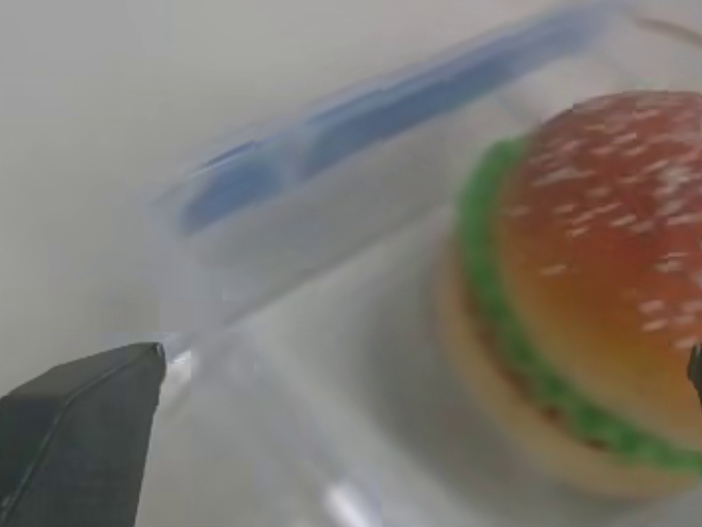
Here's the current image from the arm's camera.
- For this image, determine the depth of the spot at pixel (597, 152).
- roughly 16.0 centimeters
- Work out how far the spot at pixel (623, 440) is from the camera's viewpoint.
- roughly 15.0 centimeters
- Is the toy hamburger @ (665, 287) nearer the camera than the spot at pixel (70, 524) is? Return a boolean.
- false
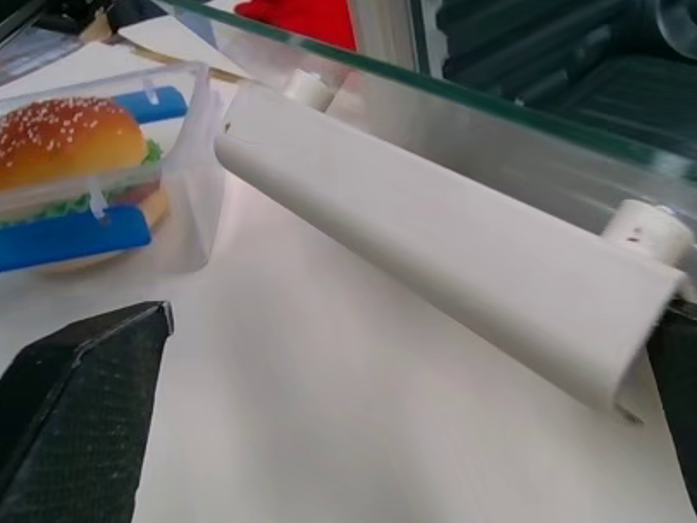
- For this image, determine the depth of the white bar handle @ (439, 245).
- roughly 11.6 centimeters
- Work out how far the spot at pixel (579, 11) is from the camera's viewpoint.
- roughly 32.0 centimeters
- Is the spot at pixel (147, 291) nearer the camera than the spot at pixel (319, 128) is? Return a boolean.
- false
